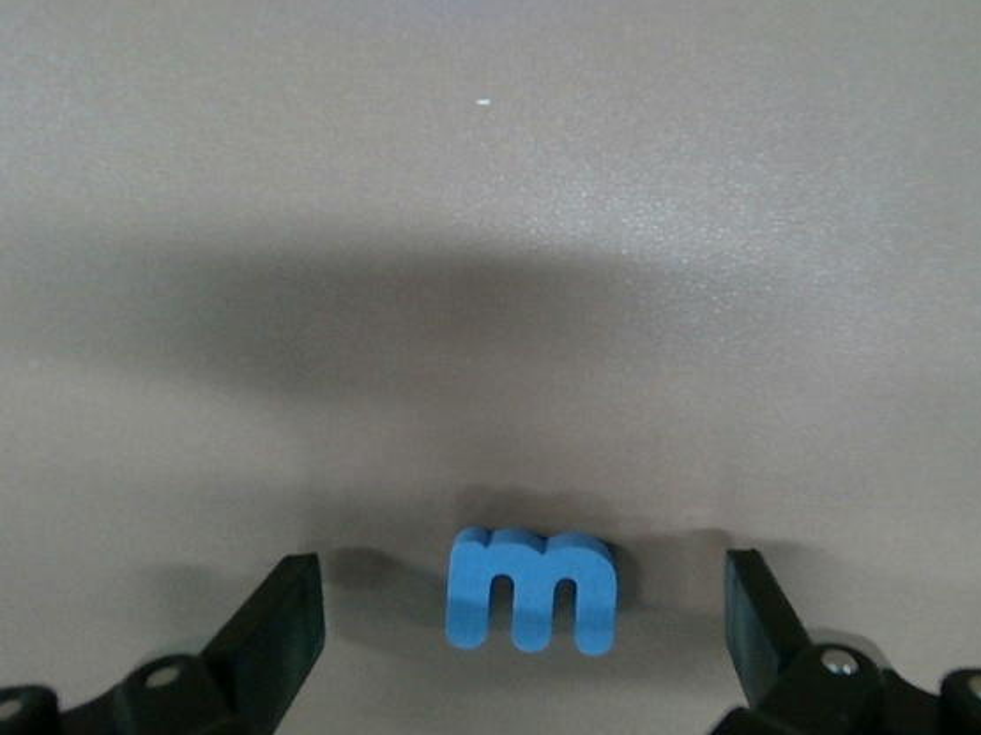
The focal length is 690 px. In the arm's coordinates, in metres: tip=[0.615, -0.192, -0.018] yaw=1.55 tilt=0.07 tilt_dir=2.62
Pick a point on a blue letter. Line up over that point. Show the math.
Blue letter: at (529, 589)
Spot straight below the gripper: (525, 562)
Error right in the image ≈ 0.001 m
Error up in the image ≈ 0.004 m
Image right, in the arm's axes = (cos(yaw), sin(yaw)) = (cos(1.55), sin(1.55)) = (0.021, 1.000)
Image up, in the arm's axes = (-sin(yaw), cos(yaw)) = (-1.000, 0.021)
Move = error right × image right + error up × image up = 0.001 × (0.021, 1.000) + 0.004 × (-1.000, 0.021) = (-0.004, 0.001) m
Target = tip + move = (0.615, -0.192) + (-0.004, 0.001) = (0.611, -0.191) m
Length of the move = √((-0.004)² + 0.001²) = 0.004 m
Lined up already (within 0.02 m)? 0.004 < 0.02, so yes
